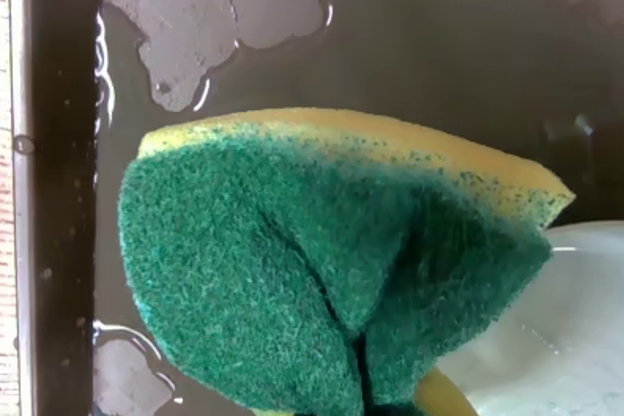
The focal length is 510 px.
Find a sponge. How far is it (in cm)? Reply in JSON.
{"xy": [331, 229], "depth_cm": 8.0}
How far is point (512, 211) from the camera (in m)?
0.083
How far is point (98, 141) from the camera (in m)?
0.123
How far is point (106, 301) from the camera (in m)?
0.136
